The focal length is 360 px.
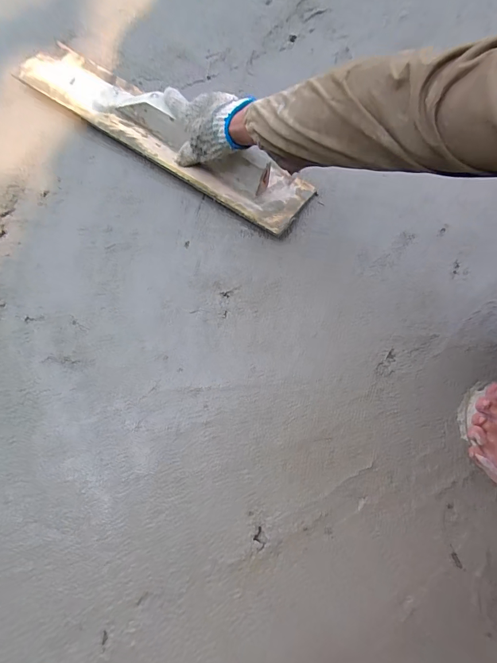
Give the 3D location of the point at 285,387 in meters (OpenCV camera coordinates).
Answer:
(0.056, 0.084, 0.530)

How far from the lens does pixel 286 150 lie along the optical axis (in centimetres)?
43.1

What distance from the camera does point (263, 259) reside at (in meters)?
0.58

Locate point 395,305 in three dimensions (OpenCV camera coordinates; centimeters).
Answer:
(23.0, -4.1, 55.8)

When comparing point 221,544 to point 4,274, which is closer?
point 221,544

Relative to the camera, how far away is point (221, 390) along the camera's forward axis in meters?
0.53

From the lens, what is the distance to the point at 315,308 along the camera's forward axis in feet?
1.83

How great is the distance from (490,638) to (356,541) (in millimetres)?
200

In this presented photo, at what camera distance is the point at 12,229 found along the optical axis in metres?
0.62

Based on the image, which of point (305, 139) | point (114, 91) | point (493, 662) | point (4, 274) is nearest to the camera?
point (305, 139)

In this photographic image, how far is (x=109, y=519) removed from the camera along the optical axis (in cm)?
49.0

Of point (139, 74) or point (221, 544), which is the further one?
point (139, 74)

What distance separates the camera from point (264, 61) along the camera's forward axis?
70.6cm

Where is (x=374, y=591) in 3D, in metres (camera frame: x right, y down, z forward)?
(0.165, 0.340, 0.454)

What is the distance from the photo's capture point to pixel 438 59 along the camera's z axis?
0.27 m

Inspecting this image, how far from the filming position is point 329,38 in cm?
73.6

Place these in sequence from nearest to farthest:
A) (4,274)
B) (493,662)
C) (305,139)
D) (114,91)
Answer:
(305,139) < (493,662) < (4,274) < (114,91)

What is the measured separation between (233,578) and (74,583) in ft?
0.69

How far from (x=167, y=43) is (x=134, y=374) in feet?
2.01

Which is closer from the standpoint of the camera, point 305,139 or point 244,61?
point 305,139

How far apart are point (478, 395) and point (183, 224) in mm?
521

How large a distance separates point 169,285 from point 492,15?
874 mm

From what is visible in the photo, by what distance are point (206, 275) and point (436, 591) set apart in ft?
1.79
